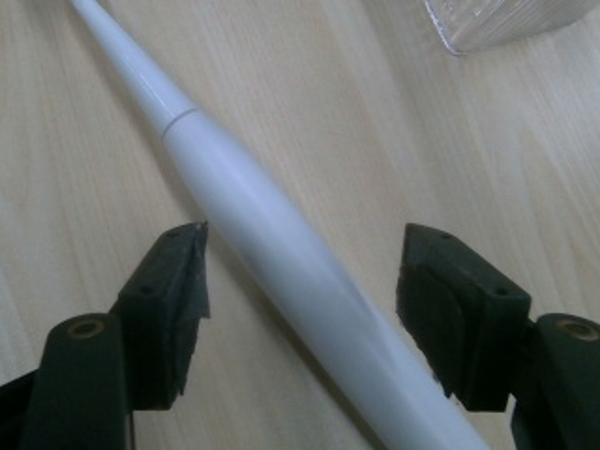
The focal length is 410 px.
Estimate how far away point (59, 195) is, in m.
0.135
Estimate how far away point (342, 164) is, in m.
0.155
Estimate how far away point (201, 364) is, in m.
0.134
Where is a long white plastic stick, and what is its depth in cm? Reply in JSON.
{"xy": [387, 383], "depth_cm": 12.0}
